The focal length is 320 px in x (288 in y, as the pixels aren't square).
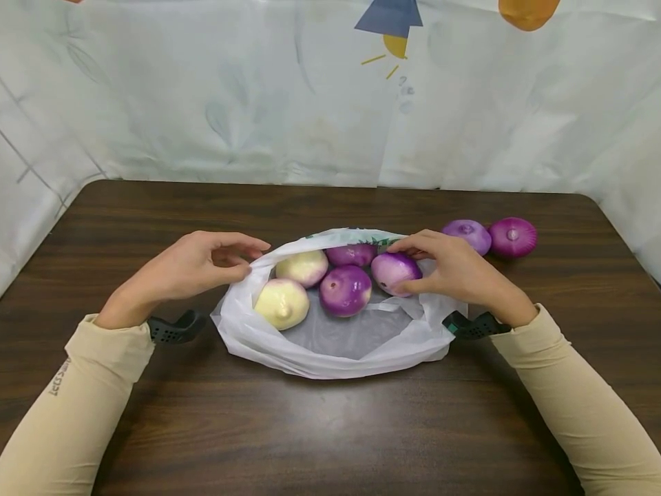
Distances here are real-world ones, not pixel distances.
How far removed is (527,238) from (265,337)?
432 mm

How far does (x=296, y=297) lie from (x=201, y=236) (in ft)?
0.463

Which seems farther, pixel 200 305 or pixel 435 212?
pixel 435 212

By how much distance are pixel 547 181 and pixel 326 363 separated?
598 mm

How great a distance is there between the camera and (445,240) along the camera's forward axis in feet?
1.288

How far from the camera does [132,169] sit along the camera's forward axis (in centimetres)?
60.6

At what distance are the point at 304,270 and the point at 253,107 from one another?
295 millimetres

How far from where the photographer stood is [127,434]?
363 millimetres

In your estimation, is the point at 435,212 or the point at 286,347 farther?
the point at 435,212

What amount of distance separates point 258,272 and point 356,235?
0.141 meters

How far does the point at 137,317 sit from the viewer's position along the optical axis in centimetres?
31.4

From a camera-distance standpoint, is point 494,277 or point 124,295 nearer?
point 124,295

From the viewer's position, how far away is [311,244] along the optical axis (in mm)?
423

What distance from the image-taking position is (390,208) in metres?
0.601

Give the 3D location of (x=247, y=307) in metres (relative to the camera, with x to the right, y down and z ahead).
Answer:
(-0.096, 0.077, 0.372)

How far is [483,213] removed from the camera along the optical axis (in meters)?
0.593

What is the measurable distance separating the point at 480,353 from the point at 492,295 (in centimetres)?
13.6

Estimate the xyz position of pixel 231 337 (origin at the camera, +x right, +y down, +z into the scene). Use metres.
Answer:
(-0.112, 0.114, 0.367)

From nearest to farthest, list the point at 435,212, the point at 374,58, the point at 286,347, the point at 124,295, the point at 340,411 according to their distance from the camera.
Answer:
1. the point at 124,295
2. the point at 286,347
3. the point at 340,411
4. the point at 374,58
5. the point at 435,212

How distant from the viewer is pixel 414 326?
1.335 feet

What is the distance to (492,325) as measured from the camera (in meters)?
0.365

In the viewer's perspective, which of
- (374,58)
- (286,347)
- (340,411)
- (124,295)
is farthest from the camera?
(374,58)

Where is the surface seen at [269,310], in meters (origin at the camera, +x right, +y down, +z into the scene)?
(-0.075, 0.085, 0.395)
